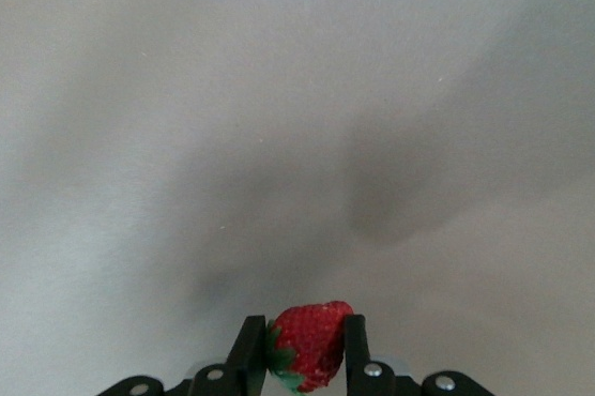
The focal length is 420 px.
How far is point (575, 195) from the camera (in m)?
0.212
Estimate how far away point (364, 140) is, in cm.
21.1
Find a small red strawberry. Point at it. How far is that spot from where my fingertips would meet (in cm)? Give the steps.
Where the fingertips would meet: pixel (305, 335), depth ≈ 16.4 cm
Small red strawberry: pixel (309, 347), depth ≈ 14.3 cm
Ahead = object depth - fingertip depth = 14.3 - 16.4 = -2.1 cm
Right of the fingertips ≈ 0.3 cm
Down from the fingertips ≈ -0.4 cm
Total distance = √(ahead² + right² + down²) = √((-2.1)² + 0.3² + (-0.4)²) = 2.2 cm
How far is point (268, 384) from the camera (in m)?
0.261
